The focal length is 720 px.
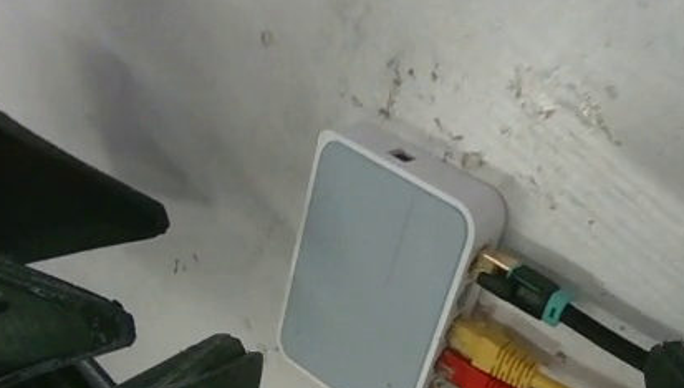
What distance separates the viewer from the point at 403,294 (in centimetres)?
25.5

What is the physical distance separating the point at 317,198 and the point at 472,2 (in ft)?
0.291

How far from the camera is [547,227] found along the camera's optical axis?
0.782 ft

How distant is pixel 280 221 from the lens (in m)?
0.318

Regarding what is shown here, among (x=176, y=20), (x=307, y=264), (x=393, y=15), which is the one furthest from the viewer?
(x=176, y=20)

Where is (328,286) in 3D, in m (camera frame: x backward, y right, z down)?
(-0.277, -0.004, 0.035)

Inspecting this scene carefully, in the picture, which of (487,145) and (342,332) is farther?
(342,332)

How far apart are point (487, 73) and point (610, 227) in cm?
6.5

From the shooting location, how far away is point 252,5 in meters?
0.298

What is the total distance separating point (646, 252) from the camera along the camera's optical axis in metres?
0.218

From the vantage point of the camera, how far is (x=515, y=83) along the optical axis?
23.4 centimetres

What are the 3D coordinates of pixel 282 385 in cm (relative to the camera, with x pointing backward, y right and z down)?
(-34.3, -2.7, 9.1)

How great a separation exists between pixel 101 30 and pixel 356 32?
14.7 cm

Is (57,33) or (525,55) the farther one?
(57,33)

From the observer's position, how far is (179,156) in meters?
0.349

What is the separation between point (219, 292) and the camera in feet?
1.165

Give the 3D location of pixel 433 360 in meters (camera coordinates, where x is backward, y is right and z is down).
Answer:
(-0.254, 0.033, 0.060)

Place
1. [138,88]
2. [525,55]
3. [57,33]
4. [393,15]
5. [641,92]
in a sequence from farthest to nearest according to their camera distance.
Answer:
1. [57,33]
2. [138,88]
3. [393,15]
4. [525,55]
5. [641,92]

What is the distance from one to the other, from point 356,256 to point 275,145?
0.226ft

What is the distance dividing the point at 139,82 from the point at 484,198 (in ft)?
0.606

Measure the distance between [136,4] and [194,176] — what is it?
78 millimetres

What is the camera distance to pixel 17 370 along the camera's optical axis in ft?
0.750
